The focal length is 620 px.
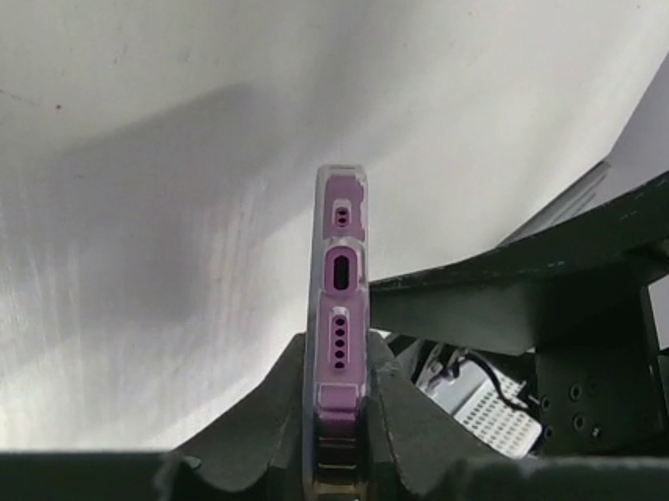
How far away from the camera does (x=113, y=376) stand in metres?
0.173

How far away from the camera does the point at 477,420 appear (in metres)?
0.681

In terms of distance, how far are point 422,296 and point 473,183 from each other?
175 millimetres

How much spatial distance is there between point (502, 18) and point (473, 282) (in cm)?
12.5

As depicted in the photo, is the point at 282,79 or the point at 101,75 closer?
the point at 101,75

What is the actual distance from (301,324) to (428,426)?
17.4 centimetres

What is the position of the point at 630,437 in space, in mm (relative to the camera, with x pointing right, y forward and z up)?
(82, 167, -52)

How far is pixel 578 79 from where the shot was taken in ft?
1.286

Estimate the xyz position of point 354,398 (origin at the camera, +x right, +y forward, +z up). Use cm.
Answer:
(0.3, 9.9, -2.4)

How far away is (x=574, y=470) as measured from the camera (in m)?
0.033

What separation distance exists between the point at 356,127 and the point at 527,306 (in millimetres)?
78

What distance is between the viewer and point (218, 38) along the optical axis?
0.133 metres

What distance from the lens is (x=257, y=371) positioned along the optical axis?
0.252m

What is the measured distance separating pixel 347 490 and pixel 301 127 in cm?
10.6

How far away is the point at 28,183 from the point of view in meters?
0.116

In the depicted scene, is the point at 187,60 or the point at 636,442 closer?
the point at 187,60

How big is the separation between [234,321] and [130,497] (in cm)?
18.1

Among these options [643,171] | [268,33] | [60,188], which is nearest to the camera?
[60,188]

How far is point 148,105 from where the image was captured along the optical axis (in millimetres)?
128

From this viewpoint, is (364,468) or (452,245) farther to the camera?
(452,245)

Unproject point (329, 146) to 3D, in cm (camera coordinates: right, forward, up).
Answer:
(-0.1, 19.5, 3.3)

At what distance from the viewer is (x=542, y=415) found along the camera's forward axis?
0.200 meters

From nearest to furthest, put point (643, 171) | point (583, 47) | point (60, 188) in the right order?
1. point (60, 188)
2. point (583, 47)
3. point (643, 171)
